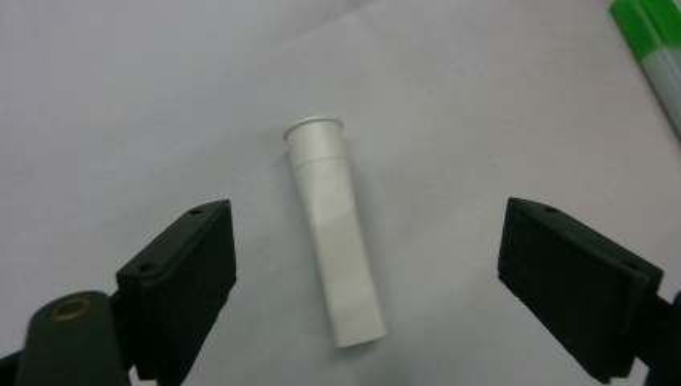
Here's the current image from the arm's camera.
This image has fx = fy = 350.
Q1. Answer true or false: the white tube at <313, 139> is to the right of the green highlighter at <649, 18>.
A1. false

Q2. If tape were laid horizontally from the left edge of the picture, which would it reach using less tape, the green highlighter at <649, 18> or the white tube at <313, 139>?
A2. the white tube

